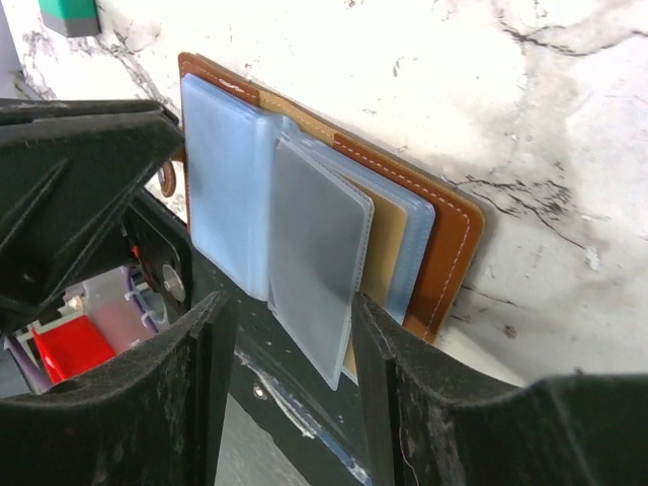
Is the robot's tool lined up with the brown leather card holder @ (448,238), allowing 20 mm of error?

no

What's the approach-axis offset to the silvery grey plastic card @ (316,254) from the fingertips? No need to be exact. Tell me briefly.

21 mm in the pointing direction.

